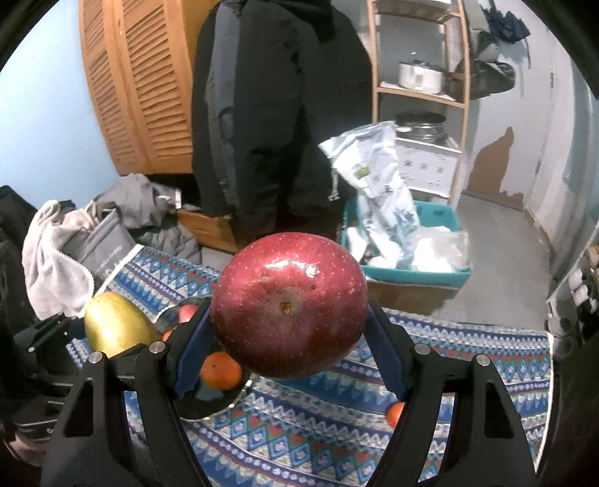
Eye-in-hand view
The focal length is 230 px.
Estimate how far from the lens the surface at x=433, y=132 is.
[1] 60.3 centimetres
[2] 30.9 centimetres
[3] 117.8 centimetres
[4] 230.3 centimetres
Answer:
1
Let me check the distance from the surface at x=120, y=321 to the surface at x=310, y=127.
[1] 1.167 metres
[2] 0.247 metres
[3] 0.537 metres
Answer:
3
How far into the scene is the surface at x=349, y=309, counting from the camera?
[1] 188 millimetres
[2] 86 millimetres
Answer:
2
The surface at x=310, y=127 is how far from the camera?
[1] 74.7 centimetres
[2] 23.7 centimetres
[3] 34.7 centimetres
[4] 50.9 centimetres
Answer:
4
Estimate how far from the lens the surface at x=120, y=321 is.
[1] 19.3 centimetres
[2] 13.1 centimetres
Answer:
2
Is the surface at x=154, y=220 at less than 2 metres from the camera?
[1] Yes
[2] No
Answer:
1
